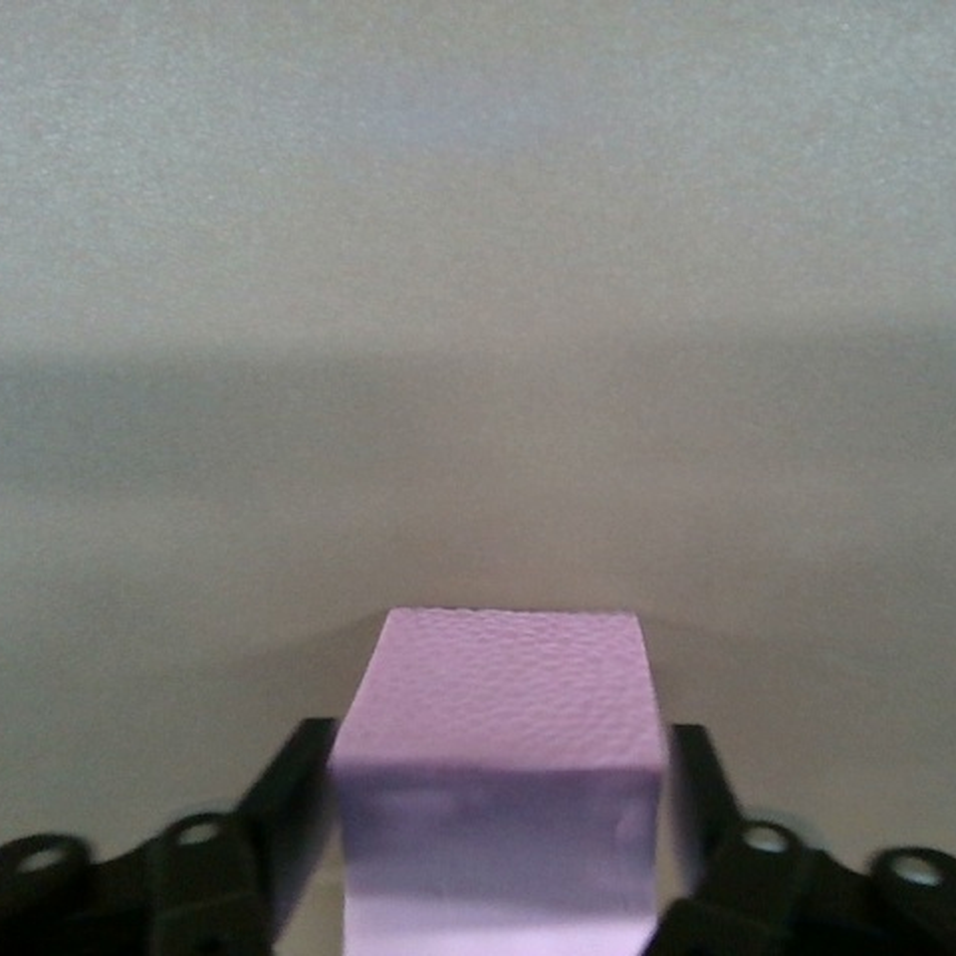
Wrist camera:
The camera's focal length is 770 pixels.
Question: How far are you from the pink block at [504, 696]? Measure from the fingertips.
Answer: 2.7cm

